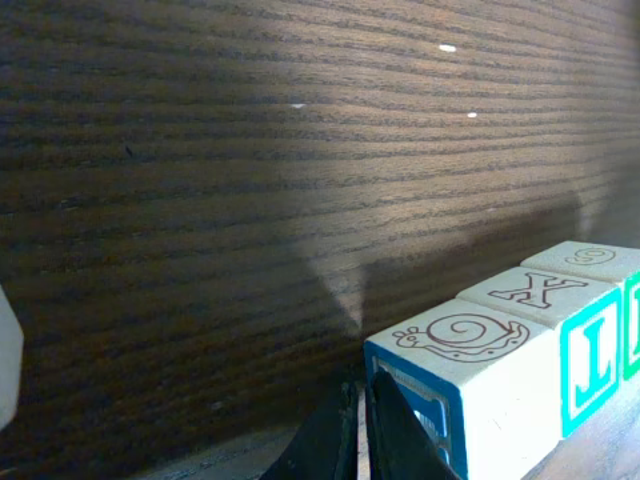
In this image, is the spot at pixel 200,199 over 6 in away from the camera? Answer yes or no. no
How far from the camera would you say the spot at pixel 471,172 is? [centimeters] approx. 11.1 cm
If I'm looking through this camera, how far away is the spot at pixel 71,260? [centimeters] approx. 6.8 cm
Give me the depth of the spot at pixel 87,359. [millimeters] approx. 71 mm
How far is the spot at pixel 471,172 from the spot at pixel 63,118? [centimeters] approx. 8.9 cm
